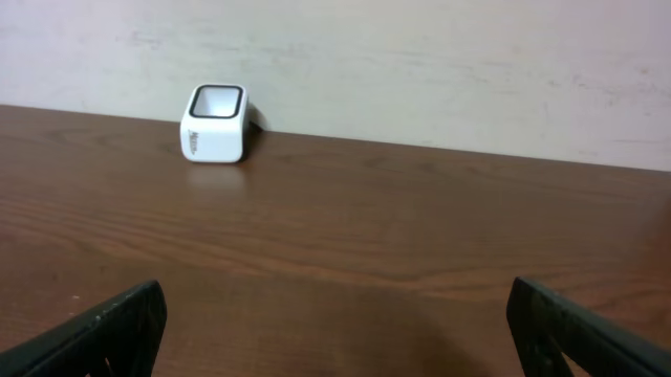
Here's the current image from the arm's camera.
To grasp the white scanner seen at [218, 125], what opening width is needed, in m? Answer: 0.089 metres
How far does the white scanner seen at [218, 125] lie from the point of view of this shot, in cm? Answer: 47.3 centimetres
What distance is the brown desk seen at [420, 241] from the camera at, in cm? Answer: 37.2 centimetres
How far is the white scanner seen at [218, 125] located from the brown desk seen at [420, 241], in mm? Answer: 311 millimetres
